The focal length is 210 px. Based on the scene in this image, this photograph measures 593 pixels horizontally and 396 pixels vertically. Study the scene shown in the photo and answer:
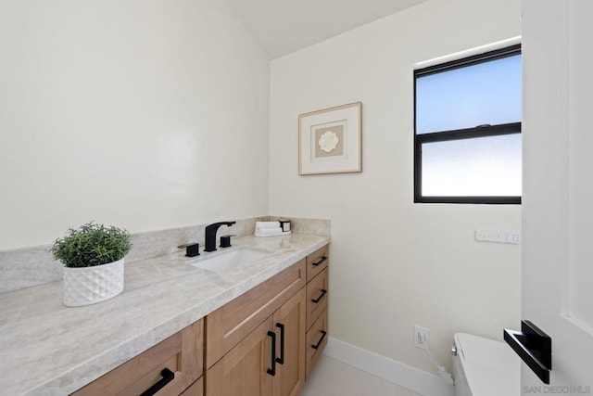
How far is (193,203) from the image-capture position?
4.26ft

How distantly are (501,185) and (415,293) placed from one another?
84cm

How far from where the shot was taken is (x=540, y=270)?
44 cm

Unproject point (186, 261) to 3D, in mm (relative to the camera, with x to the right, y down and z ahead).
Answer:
(-553, 317, 1043)

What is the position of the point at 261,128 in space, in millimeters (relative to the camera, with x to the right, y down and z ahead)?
(-312, -625, 1862)

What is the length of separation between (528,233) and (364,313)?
4.34 feet

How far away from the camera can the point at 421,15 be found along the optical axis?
1.36 meters

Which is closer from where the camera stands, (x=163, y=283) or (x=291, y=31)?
(x=163, y=283)

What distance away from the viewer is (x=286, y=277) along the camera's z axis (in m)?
1.08

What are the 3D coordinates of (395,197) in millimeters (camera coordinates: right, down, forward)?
(684, -6, 1436)

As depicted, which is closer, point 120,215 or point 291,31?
point 120,215

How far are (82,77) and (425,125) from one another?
186cm

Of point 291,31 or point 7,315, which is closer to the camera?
point 7,315

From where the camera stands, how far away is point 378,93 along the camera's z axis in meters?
1.49

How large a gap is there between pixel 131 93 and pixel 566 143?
150 cm

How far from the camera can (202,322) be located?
2.06ft

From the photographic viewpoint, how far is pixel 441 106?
1393 mm

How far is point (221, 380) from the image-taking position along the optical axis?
0.69m

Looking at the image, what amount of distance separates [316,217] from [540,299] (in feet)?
4.40

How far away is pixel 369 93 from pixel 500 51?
0.73 meters

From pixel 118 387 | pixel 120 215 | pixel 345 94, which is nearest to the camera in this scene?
pixel 118 387

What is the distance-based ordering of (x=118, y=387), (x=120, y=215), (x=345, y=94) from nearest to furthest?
(x=118, y=387)
(x=120, y=215)
(x=345, y=94)

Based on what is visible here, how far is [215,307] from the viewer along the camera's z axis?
2.14 ft
